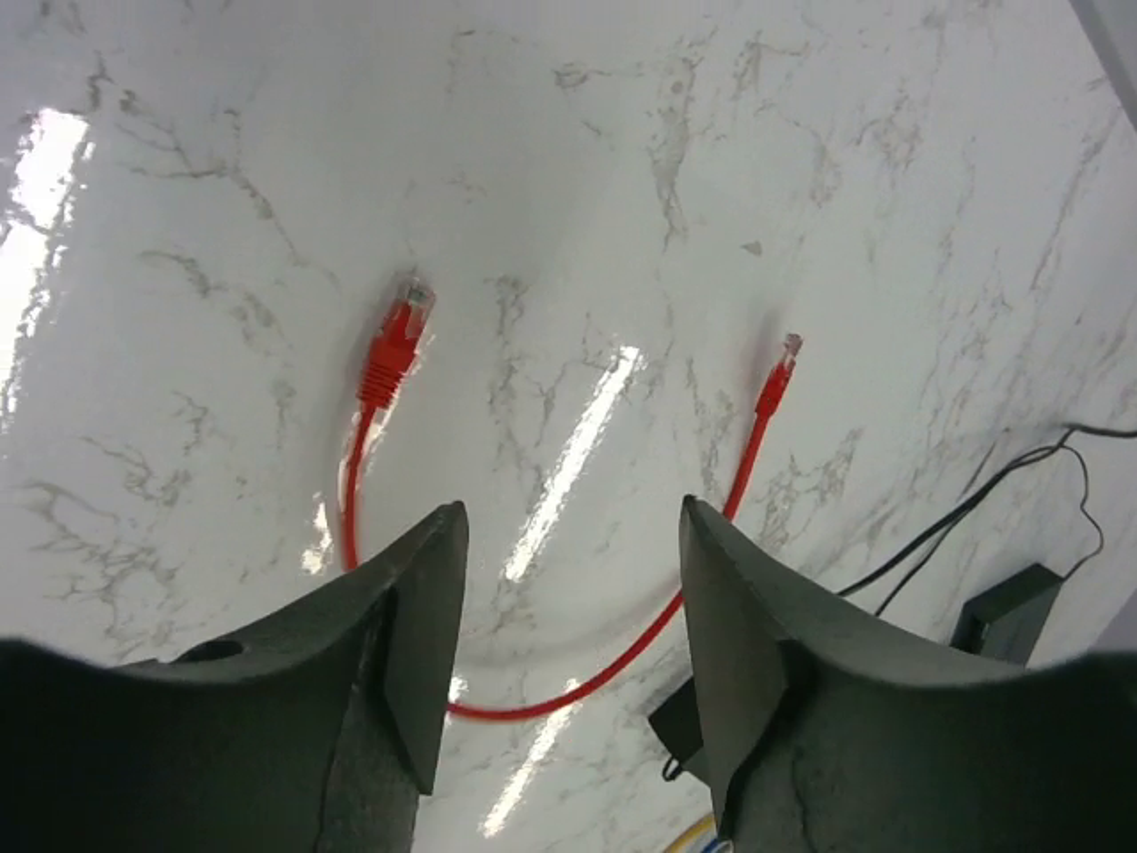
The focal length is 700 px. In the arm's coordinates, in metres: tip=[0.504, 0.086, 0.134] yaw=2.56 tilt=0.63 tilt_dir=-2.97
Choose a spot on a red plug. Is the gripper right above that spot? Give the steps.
Red plug: at (393, 350)
Going straight down, the gripper lands at: (414, 347)
Gap right in the picture ≈ -0.009 m
Gap up in the picture ≈ 0.003 m
Picture right, in the arm's axes = (cos(yaw), sin(yaw)) = (cos(2.56), sin(2.56)) = (-0.836, 0.549)
Picture up, in the arm's axes = (-sin(yaw), cos(yaw)) = (-0.549, -0.836)
Move = gap right × picture right + gap up × picture up = -0.009 × (-0.836, 0.549) + 0.003 × (-0.549, -0.836) = (0.006, -0.007) m
New position = tip + move = (0.504, 0.086) + (0.006, -0.007) = (0.510, 0.079) m
Length of the move = √(0.006² + (-0.007)²) = 0.009 m
Lined up (within 0.02 m)? 0.009 < 0.02, so yes
